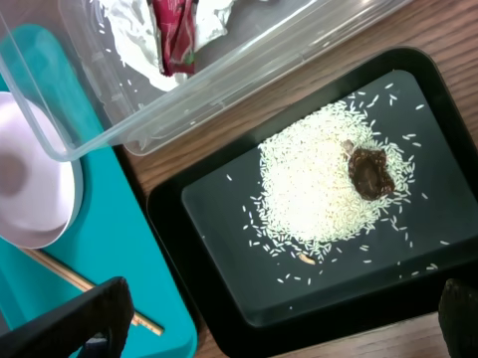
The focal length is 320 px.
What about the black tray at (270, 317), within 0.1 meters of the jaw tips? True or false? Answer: False
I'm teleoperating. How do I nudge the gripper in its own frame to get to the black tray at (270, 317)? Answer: 0.015 meters left, 0.197 meters down, 0.170 meters forward
